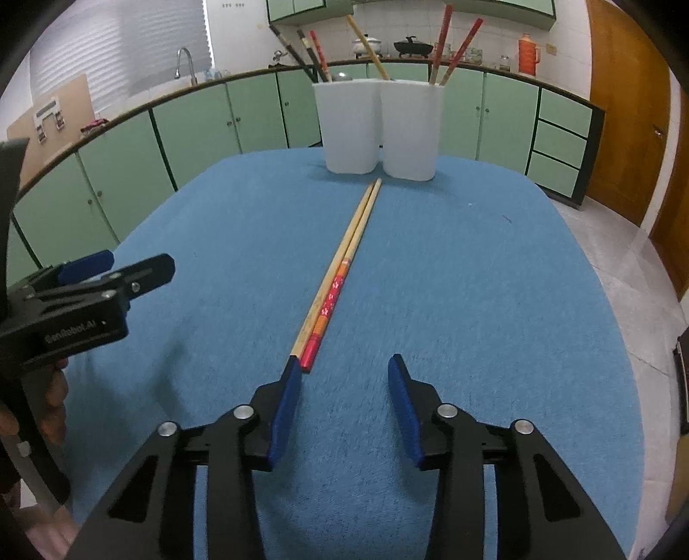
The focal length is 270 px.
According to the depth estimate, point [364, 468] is 4 in from the camera.
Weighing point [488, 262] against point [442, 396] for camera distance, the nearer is point [442, 396].
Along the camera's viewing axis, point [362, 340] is 6 in out.
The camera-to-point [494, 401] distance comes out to 4 in.
